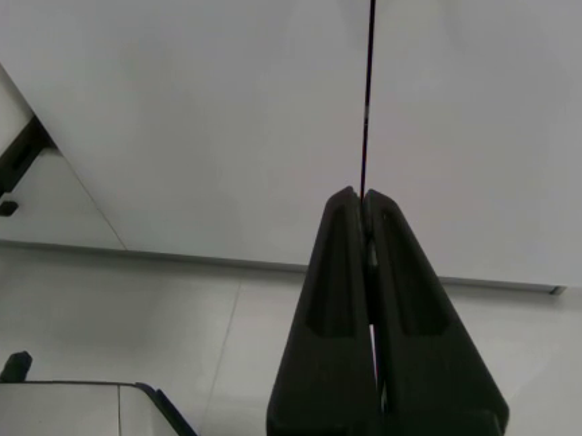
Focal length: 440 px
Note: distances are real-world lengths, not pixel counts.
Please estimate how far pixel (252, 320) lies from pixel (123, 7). roughly 499mm
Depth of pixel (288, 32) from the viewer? roughly 371mm
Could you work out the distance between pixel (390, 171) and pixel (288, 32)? roughly 182mm
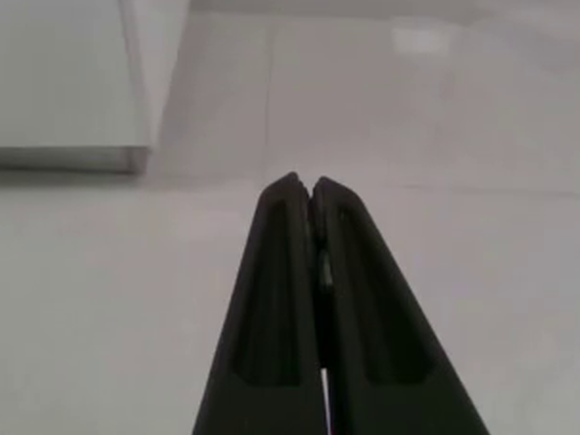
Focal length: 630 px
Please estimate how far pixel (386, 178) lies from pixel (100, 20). roughly 483mm
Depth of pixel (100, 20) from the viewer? roughly 710mm
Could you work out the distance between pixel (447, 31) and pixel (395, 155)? roughly 396mm
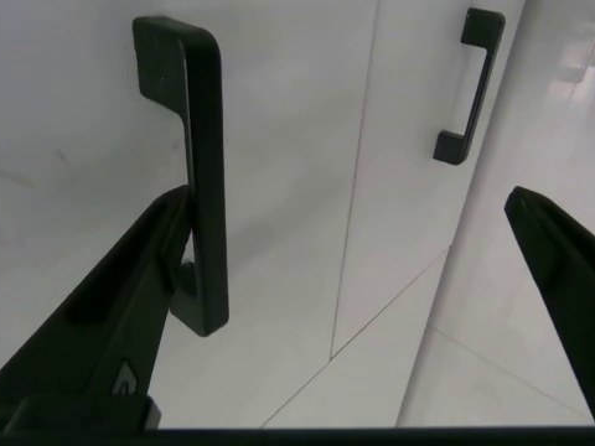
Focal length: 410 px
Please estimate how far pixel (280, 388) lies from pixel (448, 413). roughly 501mm
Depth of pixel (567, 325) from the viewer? roughly 94mm
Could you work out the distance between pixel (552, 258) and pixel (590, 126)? roughly 364mm
